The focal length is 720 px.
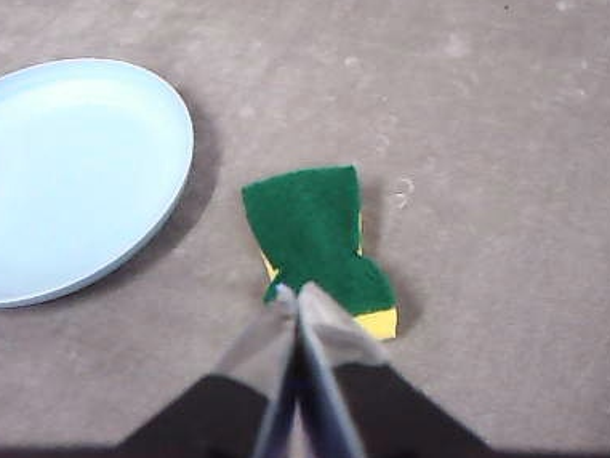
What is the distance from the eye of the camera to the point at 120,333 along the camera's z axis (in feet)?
1.334

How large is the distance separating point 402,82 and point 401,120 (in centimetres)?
3.7

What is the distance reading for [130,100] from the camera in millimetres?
500

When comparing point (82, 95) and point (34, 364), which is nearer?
point (34, 364)

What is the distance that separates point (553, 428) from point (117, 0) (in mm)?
462

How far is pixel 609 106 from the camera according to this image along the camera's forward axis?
0.456 m

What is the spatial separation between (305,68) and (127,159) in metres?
0.143

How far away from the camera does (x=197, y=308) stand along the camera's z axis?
410 mm

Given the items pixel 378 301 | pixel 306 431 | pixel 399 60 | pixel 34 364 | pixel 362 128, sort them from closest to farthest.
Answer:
1. pixel 306 431
2. pixel 378 301
3. pixel 34 364
4. pixel 362 128
5. pixel 399 60

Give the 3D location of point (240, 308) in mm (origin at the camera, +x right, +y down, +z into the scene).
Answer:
(-36, 44, 407)

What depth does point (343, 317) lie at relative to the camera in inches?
4.60

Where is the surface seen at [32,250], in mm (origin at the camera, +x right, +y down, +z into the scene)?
(-166, 13, 442)

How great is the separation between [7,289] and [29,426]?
85 mm

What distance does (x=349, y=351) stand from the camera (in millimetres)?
105

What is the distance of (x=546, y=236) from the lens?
408 mm

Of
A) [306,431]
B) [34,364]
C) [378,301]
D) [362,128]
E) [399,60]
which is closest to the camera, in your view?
[306,431]

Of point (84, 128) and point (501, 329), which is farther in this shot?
point (84, 128)

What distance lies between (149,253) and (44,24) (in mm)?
265

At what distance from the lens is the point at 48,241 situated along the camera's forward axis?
444 mm

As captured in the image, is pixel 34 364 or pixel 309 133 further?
pixel 309 133

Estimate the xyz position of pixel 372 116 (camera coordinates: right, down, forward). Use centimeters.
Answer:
(4.5, -7.6, 47.8)

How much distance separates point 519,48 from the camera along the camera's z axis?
0.497 metres

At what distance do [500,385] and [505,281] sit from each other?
0.059m
